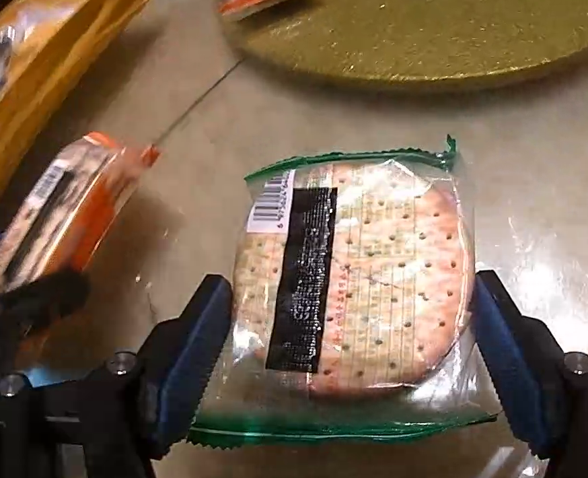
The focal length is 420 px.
Give the pixel coordinates of a round cracker pack. If it isn't there, say 'can't see it'.
(x=354, y=277)
When you look at this photo, can you tell me which of the two, the point at (x=190, y=400) or the point at (x=109, y=119), is positioned farther away from the camera that took it?
The point at (x=109, y=119)
Range to the point at (x=139, y=25)?
0.346 meters
